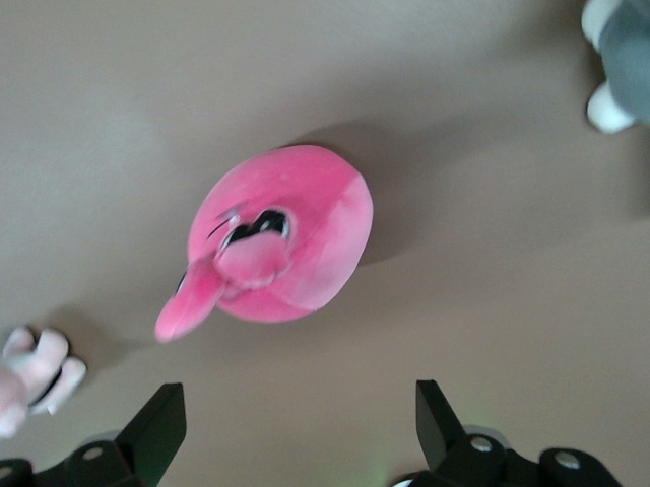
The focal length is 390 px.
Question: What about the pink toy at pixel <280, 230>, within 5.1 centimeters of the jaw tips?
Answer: Nope.

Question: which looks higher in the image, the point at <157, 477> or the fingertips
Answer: The fingertips.

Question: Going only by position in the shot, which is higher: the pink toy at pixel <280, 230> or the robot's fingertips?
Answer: The pink toy at pixel <280, 230>.

